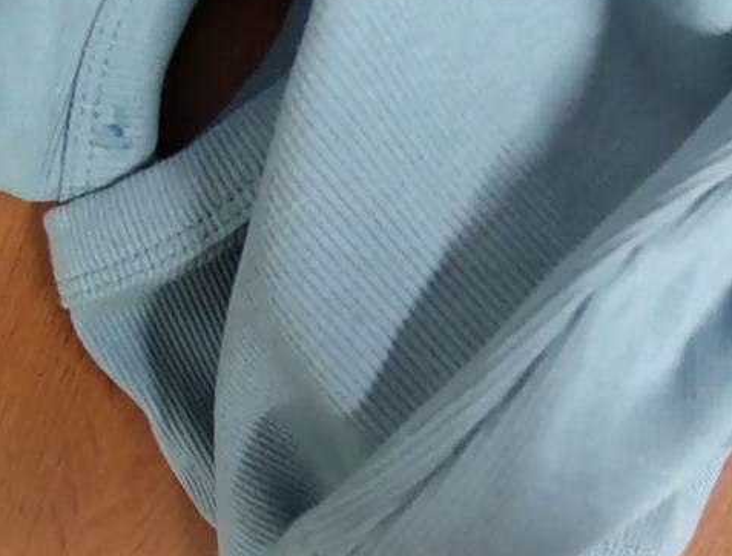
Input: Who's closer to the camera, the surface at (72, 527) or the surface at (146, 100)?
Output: the surface at (146, 100)
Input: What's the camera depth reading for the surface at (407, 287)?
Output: ~10.3 centimeters
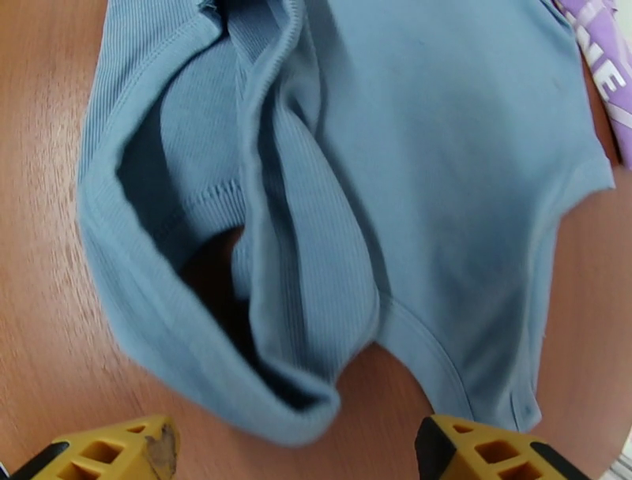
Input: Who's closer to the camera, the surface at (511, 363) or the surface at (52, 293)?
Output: the surface at (52, 293)
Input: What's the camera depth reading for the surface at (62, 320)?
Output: ~12.1 centimeters
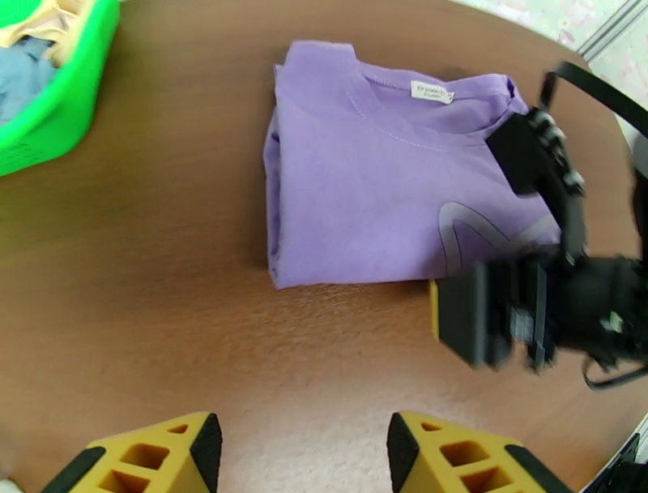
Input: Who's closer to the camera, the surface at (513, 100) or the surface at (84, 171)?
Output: the surface at (84, 171)
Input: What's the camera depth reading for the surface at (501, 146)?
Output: ~16.4 centimeters
